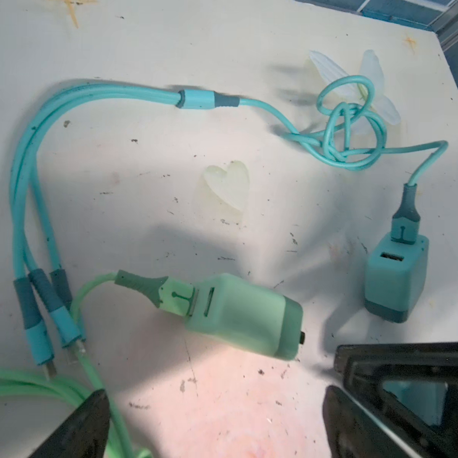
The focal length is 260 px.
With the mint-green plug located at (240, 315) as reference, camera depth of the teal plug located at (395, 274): farther.
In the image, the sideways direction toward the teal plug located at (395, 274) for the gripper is right.
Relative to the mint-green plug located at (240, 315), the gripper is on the left.
